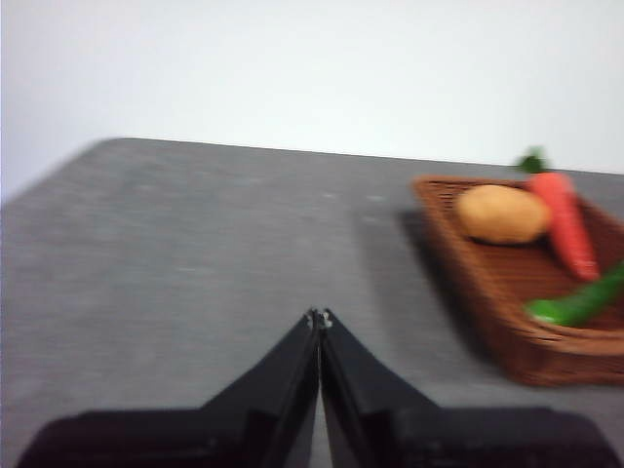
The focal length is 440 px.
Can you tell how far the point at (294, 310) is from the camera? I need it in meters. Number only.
0.365

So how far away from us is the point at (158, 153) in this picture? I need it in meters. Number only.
0.681

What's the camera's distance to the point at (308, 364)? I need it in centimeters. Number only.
10.6

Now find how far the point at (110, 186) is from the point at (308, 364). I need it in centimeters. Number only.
52.1

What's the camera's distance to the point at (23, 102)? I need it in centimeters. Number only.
69.4

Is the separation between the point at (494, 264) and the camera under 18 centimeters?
No.

